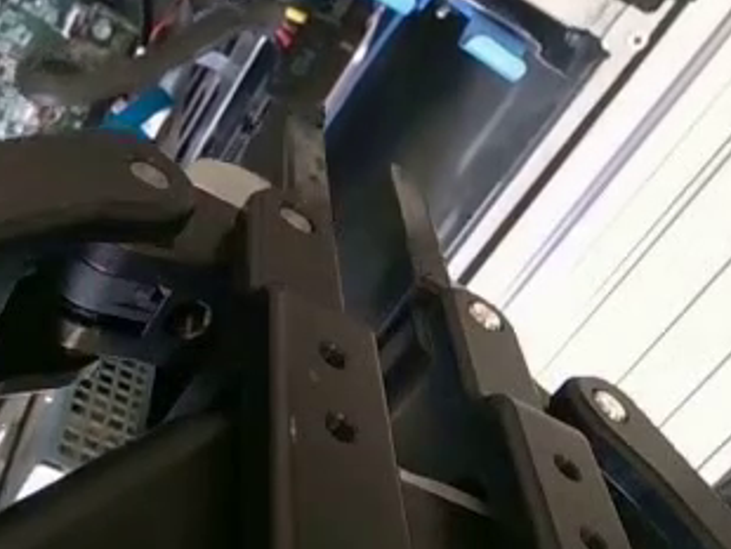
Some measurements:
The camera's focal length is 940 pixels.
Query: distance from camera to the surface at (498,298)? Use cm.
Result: 45.1 centimetres
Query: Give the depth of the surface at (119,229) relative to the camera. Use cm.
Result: 10.1 centimetres
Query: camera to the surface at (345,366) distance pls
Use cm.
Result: 9.4 centimetres
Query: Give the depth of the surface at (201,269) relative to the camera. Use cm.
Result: 10.9 centimetres
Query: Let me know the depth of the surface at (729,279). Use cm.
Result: 45.3 centimetres
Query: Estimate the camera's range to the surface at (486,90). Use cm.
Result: 27.2 centimetres
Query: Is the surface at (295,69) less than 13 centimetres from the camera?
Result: no
